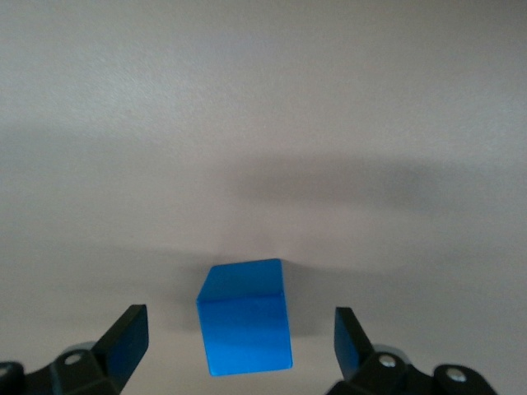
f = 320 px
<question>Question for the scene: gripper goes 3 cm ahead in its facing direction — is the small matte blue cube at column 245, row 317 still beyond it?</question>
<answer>no</answer>
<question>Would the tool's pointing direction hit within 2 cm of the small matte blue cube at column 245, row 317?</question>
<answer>yes</answer>
